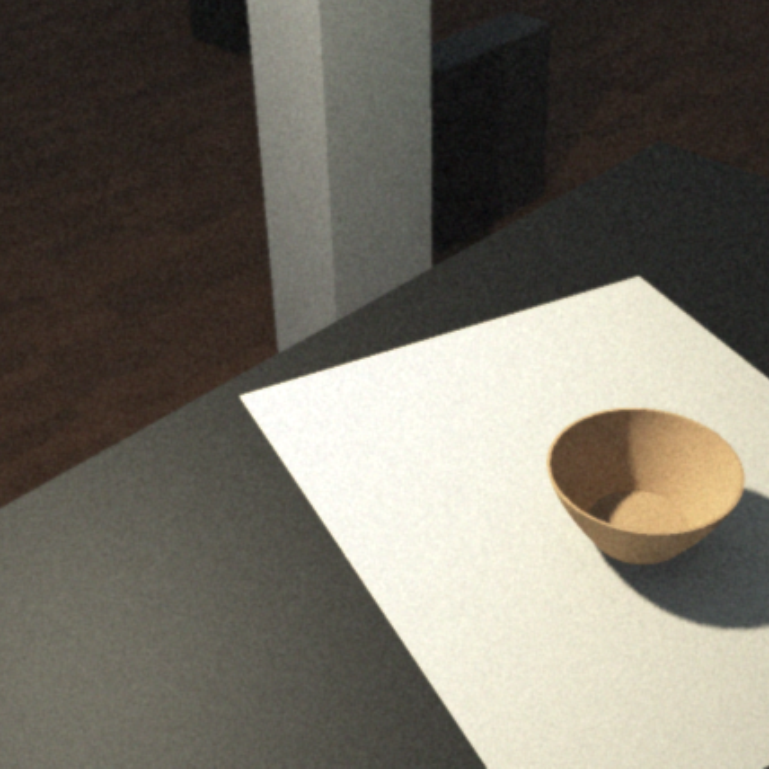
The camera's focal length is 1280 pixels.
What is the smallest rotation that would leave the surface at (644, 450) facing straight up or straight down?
about 60°
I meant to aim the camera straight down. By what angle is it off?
about 54°
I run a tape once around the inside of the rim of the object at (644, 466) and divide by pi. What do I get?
about 4.6 inches
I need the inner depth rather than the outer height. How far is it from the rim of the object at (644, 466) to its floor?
about 1.9 inches
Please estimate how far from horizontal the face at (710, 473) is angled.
about 62°
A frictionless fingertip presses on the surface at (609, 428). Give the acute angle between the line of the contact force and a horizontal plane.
about 24°
